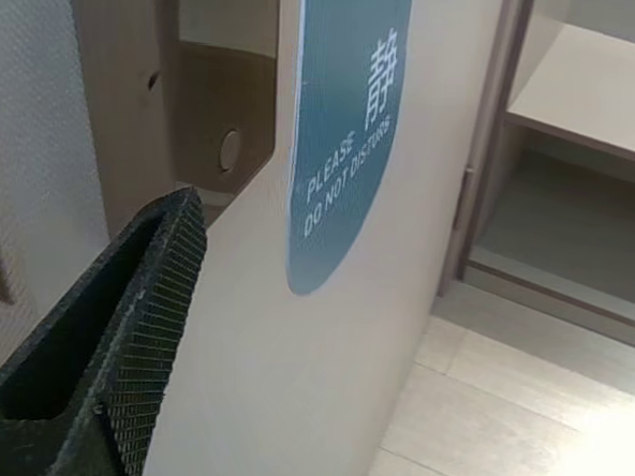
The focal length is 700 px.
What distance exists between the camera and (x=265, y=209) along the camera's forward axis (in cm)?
38.2

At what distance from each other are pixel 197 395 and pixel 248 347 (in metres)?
0.056

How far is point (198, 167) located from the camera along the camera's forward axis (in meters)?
0.221

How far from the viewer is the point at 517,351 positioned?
1.279 m

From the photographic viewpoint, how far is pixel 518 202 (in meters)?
1.544

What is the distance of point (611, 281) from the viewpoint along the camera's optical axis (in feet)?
4.458

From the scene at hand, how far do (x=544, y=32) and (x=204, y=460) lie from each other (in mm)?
1055

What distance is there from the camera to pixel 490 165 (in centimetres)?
120.6

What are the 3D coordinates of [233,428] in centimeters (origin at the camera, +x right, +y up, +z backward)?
(-5.2, -12.2, -45.5)

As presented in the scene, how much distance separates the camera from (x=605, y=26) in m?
1.423

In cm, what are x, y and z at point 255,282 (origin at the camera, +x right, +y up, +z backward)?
(-3.4, -2.6, -41.3)

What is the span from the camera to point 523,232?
1.471m
